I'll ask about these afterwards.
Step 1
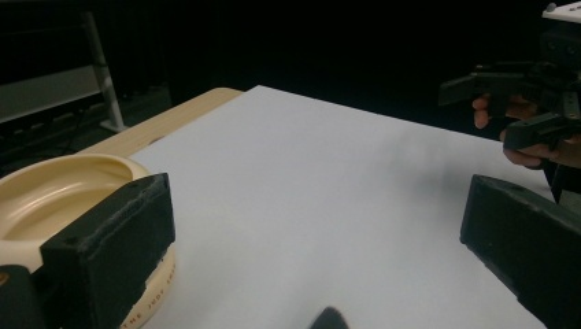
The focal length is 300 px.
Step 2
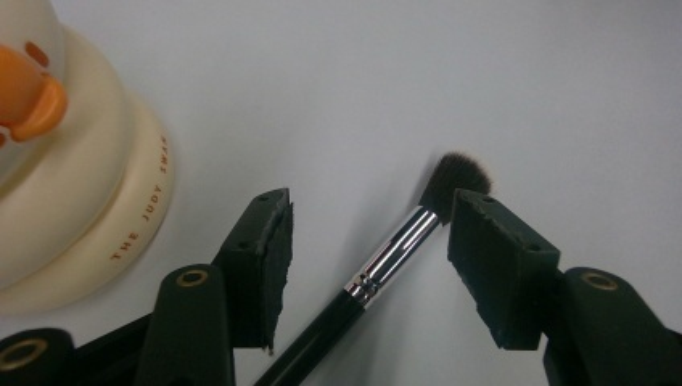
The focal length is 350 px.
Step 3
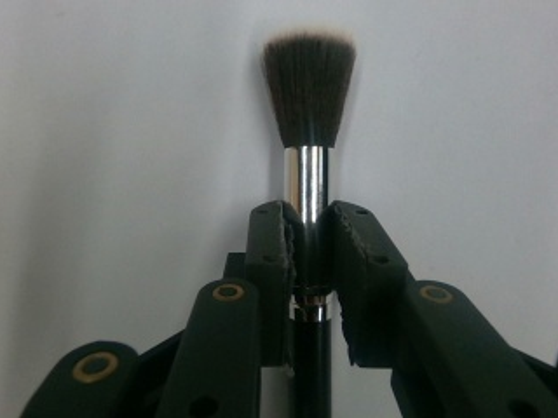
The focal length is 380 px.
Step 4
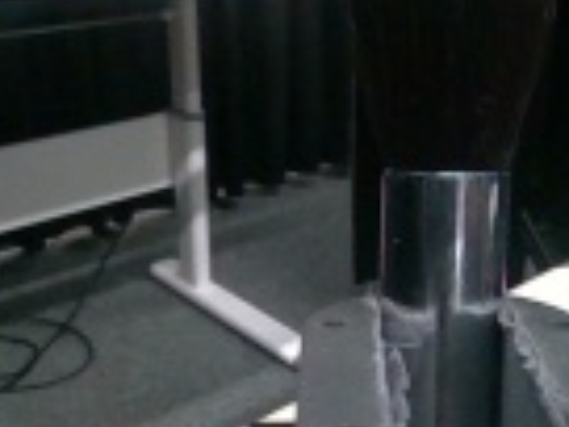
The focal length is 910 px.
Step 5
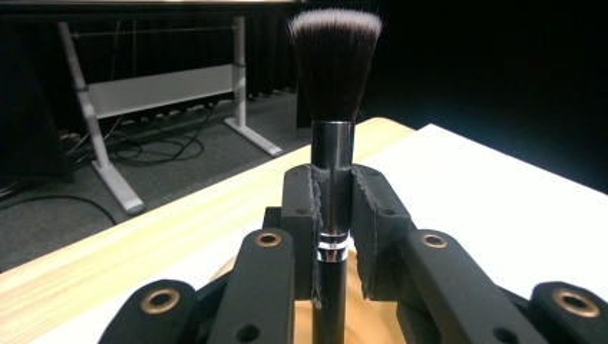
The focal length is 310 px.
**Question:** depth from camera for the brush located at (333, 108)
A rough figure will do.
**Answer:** 4 inches

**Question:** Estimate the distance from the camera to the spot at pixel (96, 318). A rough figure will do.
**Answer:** 8 inches

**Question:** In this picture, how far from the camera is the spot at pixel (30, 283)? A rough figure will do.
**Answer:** 10 inches

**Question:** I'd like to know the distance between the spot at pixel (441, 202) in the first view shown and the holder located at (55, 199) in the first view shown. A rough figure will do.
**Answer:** 15 inches

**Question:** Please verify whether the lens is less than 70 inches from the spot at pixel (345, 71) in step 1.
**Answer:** yes

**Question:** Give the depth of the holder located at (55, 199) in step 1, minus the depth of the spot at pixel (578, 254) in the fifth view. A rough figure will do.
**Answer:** -4 inches

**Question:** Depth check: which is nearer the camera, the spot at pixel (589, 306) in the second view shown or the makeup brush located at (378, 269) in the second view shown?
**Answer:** the spot at pixel (589, 306) in the second view shown

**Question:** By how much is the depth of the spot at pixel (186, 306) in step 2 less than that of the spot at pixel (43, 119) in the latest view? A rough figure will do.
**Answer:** 40 inches

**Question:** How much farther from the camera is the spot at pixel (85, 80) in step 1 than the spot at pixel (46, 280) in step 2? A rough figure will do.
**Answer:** 57 inches

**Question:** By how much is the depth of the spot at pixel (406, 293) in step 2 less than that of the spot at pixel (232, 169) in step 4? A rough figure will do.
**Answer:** 89 inches

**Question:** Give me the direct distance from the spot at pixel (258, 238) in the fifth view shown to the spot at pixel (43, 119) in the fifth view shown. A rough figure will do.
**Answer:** 54 inches

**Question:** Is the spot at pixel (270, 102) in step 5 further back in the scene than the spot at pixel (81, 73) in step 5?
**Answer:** yes

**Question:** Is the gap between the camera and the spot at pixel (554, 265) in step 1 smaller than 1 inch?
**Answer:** no

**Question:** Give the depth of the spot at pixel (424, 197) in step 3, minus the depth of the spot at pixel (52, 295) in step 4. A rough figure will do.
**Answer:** -74 inches

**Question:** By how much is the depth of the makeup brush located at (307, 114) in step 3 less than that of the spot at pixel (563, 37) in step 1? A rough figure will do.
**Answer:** 7 inches

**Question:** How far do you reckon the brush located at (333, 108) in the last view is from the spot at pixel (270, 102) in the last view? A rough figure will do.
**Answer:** 89 inches

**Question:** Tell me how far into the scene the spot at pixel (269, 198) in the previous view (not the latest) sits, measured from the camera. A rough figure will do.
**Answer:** 96 inches

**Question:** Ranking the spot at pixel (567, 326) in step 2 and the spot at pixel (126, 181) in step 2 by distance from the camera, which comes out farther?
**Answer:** the spot at pixel (126, 181) in step 2

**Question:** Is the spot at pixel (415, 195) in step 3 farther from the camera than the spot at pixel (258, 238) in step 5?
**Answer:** yes

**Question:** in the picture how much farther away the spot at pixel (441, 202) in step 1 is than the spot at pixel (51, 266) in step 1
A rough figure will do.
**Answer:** 12 inches

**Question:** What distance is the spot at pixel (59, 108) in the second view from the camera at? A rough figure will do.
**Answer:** 3 inches

